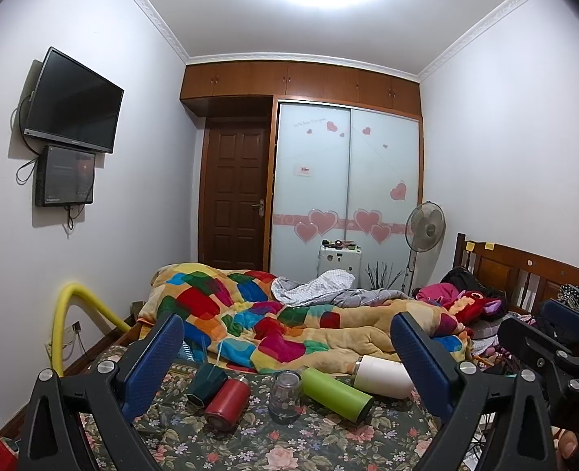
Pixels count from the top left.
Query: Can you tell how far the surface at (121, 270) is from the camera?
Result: 152.0 cm from the camera.
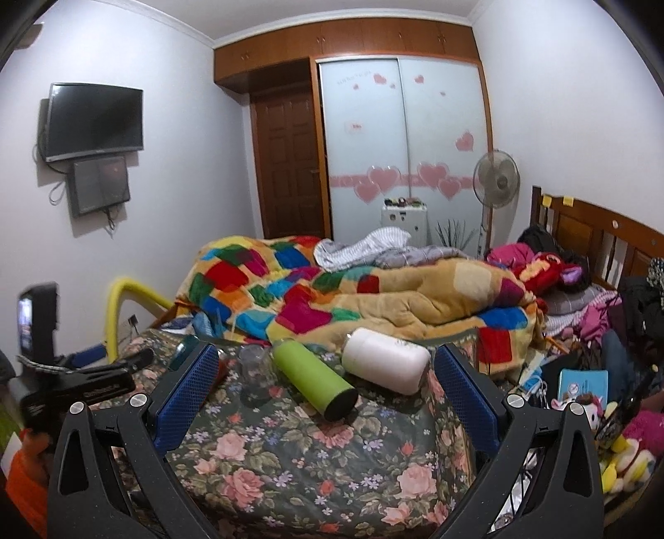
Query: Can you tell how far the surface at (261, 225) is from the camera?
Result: 307.4 cm from the camera.
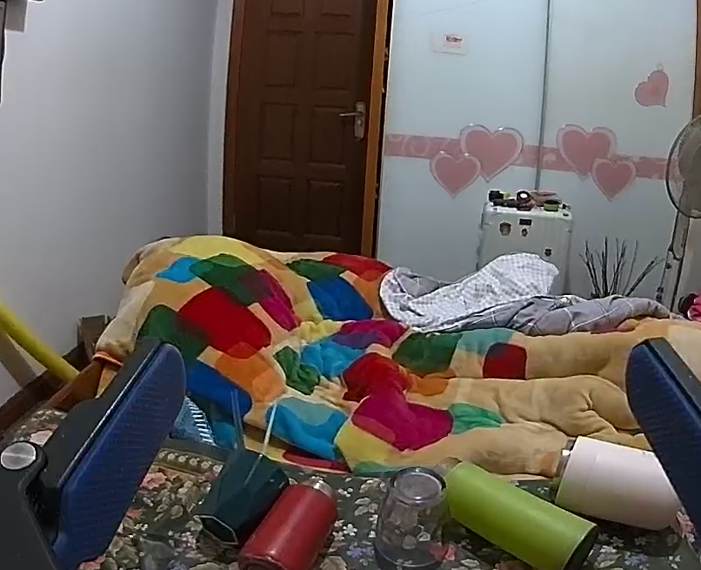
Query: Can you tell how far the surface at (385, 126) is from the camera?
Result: 228.9 cm from the camera.
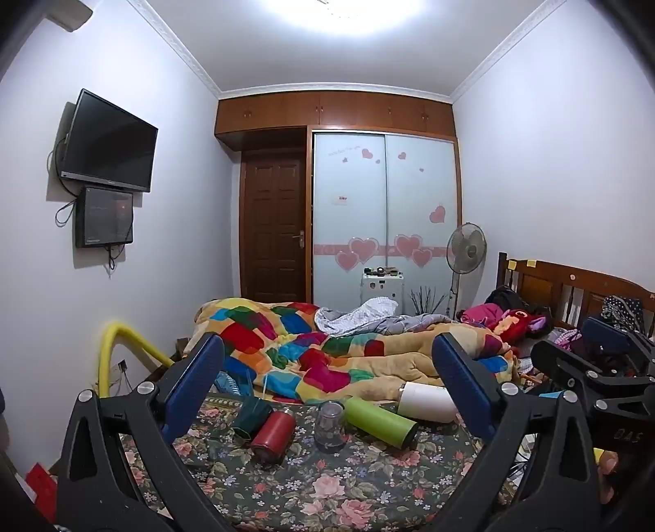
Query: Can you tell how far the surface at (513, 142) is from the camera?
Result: 130.7 cm from the camera.
